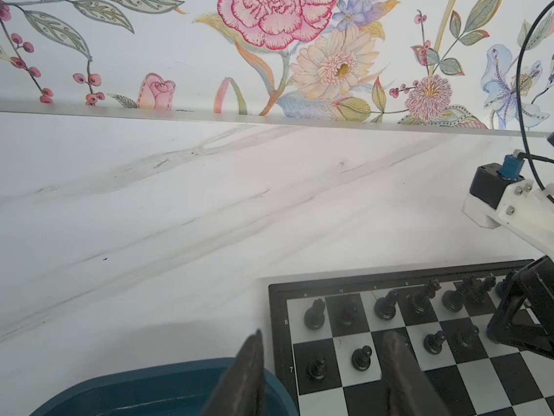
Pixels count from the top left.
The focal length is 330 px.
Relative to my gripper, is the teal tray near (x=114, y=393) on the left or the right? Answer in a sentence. Horizontally, the teal tray near (x=114, y=393) is offset from the gripper to the left.
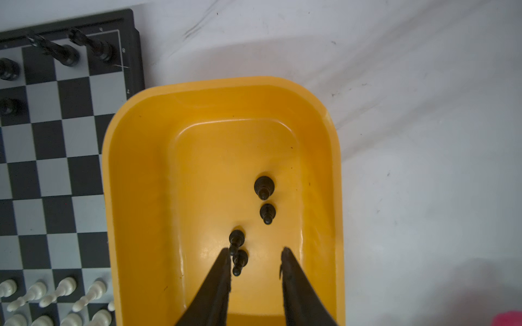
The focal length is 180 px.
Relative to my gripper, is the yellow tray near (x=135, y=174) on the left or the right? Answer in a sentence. Horizontally, the yellow tray near (x=135, y=174) is offset from the gripper to the left.
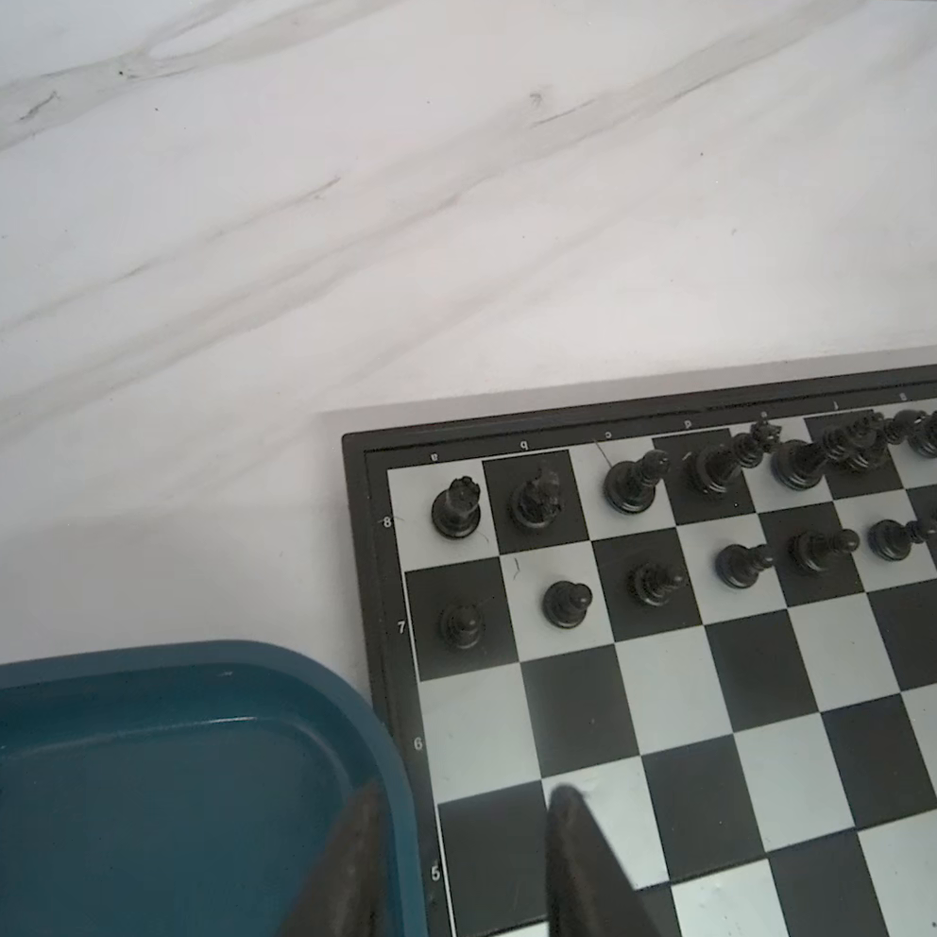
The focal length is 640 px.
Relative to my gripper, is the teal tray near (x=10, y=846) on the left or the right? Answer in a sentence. Horizontally, the teal tray near (x=10, y=846) is offset from the gripper to the left.
